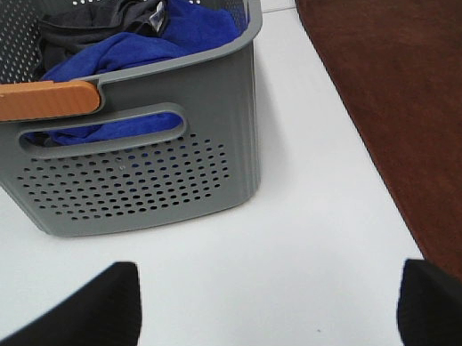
How do I reposition the tool tip sideways and up or down so it's aimed at the orange-brown handle at x=39, y=100? Reply in plain English. Move the gripper 145 mm left and 16 mm up.
I'm aiming for the grey basket at x=165, y=160: left or right from here? Reply in plain English. Left for the grey basket at x=165, y=160.
For this image, determine the depth of the orange-brown handle at x=39, y=100. Reply in plain English. Around 286 mm.
Give the depth of the grey basket at x=165, y=160 relative to the camera. Reply in plain English. Maybe 364 mm.
